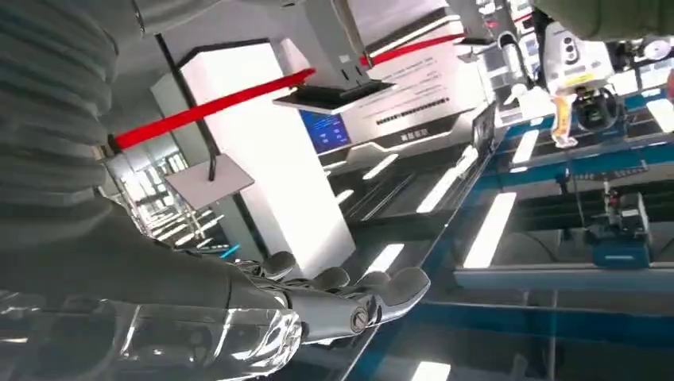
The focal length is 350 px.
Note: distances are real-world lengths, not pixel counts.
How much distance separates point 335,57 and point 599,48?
1224mm

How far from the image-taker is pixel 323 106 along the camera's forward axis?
1.243m

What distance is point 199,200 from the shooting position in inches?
52.28

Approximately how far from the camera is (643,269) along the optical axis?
71.15 inches

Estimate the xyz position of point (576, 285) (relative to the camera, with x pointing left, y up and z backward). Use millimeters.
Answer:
(-1468, -568, -2090)

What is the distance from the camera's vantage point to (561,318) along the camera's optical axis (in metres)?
2.098

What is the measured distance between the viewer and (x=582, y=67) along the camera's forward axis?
160.5 centimetres

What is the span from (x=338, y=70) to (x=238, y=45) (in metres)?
2.500

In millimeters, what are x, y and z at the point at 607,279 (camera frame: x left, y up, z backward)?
(-1549, -494, -1952)

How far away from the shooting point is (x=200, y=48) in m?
3.148

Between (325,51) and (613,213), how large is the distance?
5.700 ft

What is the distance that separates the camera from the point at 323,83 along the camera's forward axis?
1.360 meters

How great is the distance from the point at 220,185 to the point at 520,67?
1.681 metres

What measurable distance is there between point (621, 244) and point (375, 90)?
1567 mm

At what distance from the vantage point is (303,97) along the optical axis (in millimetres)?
1341

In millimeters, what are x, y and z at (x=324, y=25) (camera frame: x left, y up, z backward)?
(50, 638, -1300)

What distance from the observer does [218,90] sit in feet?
10.386

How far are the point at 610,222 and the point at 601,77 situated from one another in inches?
31.28
